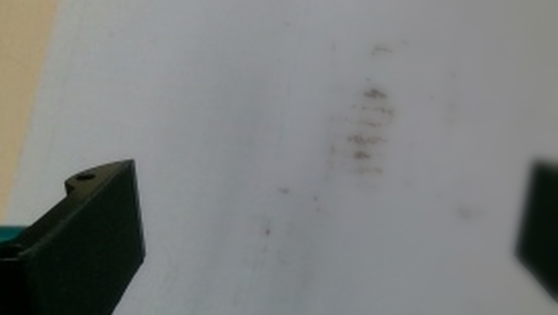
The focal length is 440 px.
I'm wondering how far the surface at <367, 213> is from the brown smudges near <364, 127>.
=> 6.0 centimetres or so.
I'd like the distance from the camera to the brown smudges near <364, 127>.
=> It's 31.3 centimetres away.
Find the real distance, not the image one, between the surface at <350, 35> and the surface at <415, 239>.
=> Approximately 15.4 centimetres.
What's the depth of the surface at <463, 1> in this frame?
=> Somewhere near 31.4 centimetres.
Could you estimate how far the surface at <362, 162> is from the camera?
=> That's 31.0 centimetres.
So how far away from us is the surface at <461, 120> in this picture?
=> Depth: 30.3 centimetres.
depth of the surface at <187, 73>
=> Around 33.8 centimetres.
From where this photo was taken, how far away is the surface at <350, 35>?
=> I'd estimate 32.3 centimetres.
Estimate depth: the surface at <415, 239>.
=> Approximately 29.8 centimetres.
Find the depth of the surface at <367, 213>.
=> 30.5 centimetres or so.
